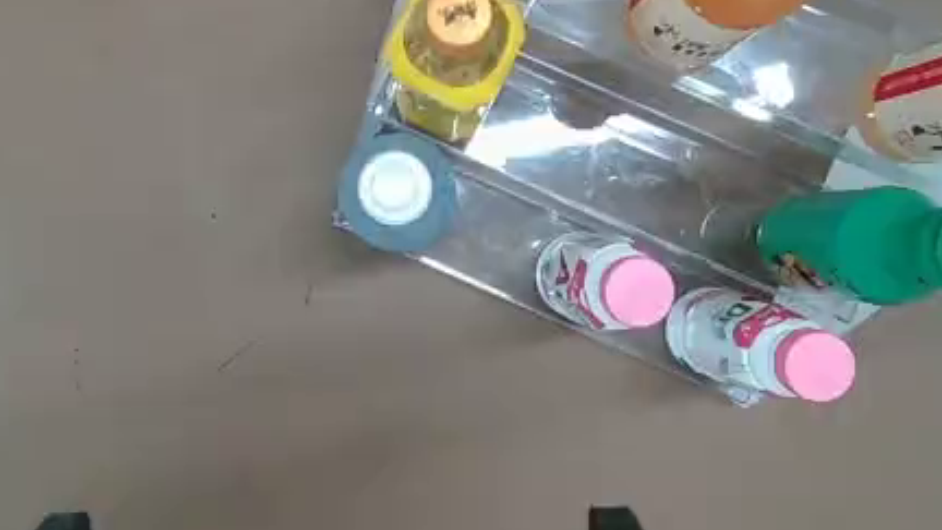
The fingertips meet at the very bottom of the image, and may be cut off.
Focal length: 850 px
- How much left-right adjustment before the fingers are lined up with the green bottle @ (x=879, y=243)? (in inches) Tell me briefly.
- Something like 10.2 inches to the right.
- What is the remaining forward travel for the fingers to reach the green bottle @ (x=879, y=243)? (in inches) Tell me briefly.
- 11.2 inches in the pointing direction.
